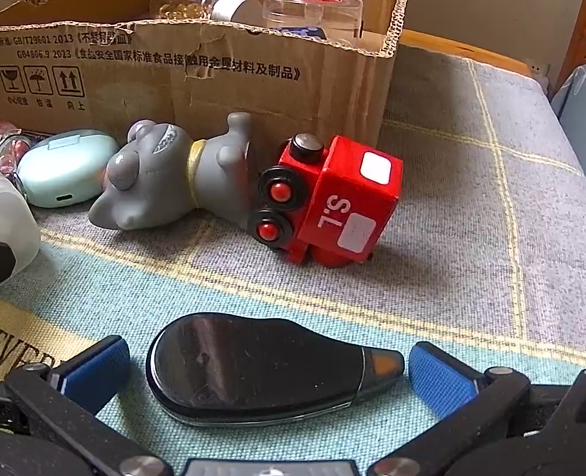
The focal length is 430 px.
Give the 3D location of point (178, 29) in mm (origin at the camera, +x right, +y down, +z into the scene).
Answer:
(-49, -92, 170)

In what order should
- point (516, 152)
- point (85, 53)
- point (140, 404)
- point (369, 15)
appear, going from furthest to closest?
point (369, 15), point (516, 152), point (85, 53), point (140, 404)

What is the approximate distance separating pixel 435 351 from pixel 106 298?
127mm

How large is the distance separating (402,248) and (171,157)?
11.0 centimetres

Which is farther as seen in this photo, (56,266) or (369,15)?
(369,15)

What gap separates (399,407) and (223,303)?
78mm

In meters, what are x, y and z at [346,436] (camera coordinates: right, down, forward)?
(0.018, 0.065, 0.130)

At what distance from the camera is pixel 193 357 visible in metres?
0.124

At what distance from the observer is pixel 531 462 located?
53 millimetres

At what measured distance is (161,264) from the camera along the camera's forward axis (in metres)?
0.179

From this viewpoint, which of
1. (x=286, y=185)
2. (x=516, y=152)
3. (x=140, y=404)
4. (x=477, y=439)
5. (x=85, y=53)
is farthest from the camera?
(x=516, y=152)

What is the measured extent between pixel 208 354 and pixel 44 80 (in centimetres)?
18.8

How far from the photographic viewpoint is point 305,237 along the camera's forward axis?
0.170 m

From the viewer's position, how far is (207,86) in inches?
7.40

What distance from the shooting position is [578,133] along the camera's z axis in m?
0.822

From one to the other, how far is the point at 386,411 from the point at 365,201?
0.074m

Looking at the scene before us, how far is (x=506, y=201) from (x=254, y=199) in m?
0.145

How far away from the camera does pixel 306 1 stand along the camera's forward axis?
0.277 meters

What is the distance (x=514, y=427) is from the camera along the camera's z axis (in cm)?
8.5

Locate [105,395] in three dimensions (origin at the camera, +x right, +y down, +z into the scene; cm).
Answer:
(-5.3, 4.4, 10.8)

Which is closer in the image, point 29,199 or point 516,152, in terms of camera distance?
point 29,199

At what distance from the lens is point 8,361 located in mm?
139

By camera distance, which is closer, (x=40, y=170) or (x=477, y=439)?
(x=477, y=439)
